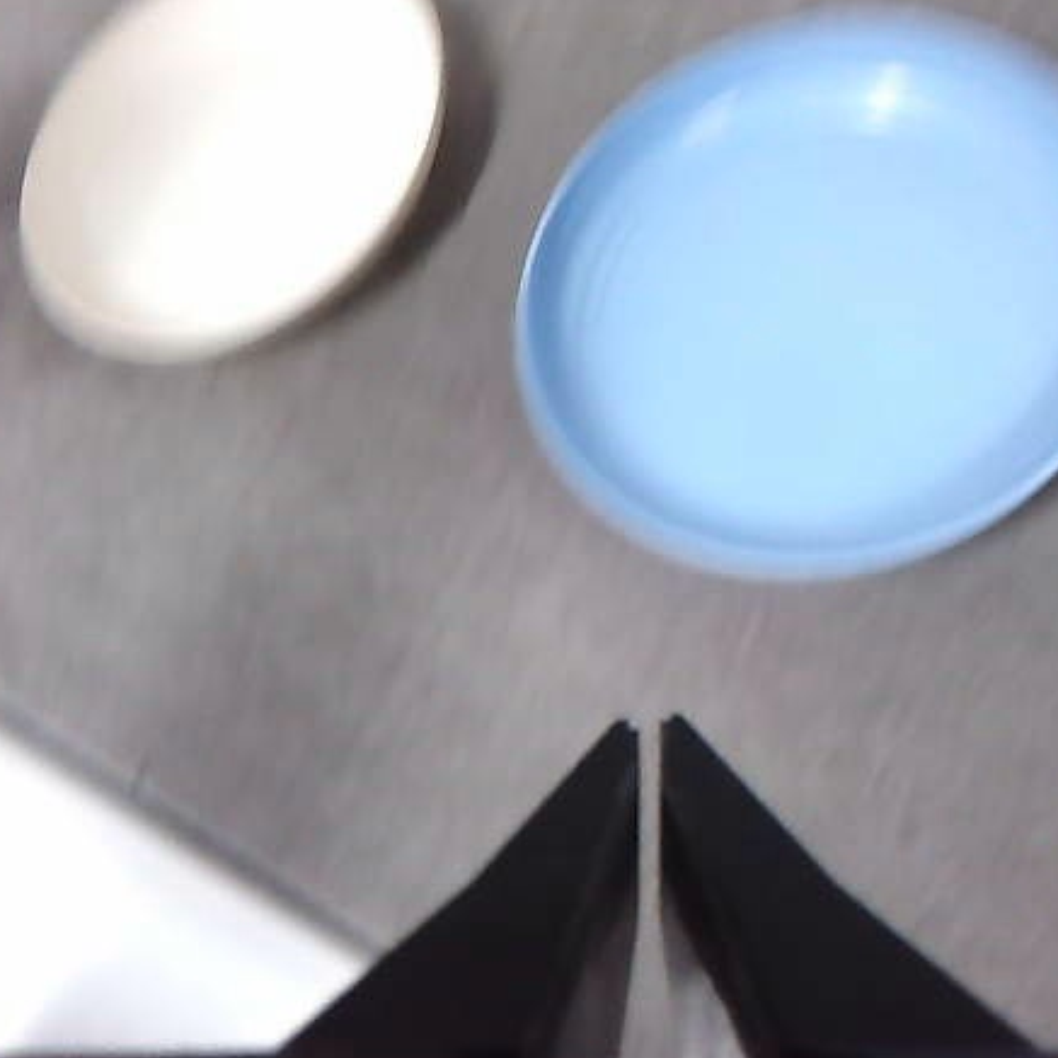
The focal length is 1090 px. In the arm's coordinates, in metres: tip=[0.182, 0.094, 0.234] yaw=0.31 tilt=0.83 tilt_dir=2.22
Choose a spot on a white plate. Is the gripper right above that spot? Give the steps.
White plate: at (233, 139)
Spot straight below the gripper: (897, 880)
Offset right in the image ~ -0.253 m
Offset up in the image ~ 0.301 m
Image right, in the arm's axes = (cos(yaw), sin(yaw)) = (cos(0.31), sin(0.31)) = (0.952, 0.305)
Image up, in the arm's axes = (-sin(yaw), cos(yaw)) = (-0.305, 0.952)
Move = offset right * image right + offset up * image up = -0.253 * (0.952, 0.305) + 0.301 * (-0.305, 0.952) = (-0.333, 0.209) m
Target = tip + move = (0.182, 0.094) + (-0.333, 0.209) = (-0.151, 0.303) m
Length of the move = sqrt((-0.333)**2 + 0.209**2) = 0.393 m
Lined up (within 0.02 m)? 0.393 >= 0.02, so no
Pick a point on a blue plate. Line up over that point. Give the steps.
Blue plate: at (841, 289)
Spot straight below the gripper: (897, 880)
Offset right in the image ~ -0.002 m
Offset up in the image ~ 0.187 m
Image right, in the arm's axes = (cos(yaw), sin(yaw)) = (cos(0.31), sin(0.31)) = (0.952, 0.305)
Image up, in the arm's axes = (-sin(yaw), cos(yaw)) = (-0.305, 0.952)
Move = offset right * image right + offset up * image up = -0.002 * (0.952, 0.305) + 0.187 * (-0.305, 0.952) = (-0.059, 0.177) m
Target = tip + move = (0.182, 0.094) + (-0.059, 0.177) = (0.123, 0.271) m
Length of the move = sqrt((-0.059)**2 + 0.177**2) = 0.187 m
Lined up before the move (within 0.02 m)? 0.187 >= 0.02, so no
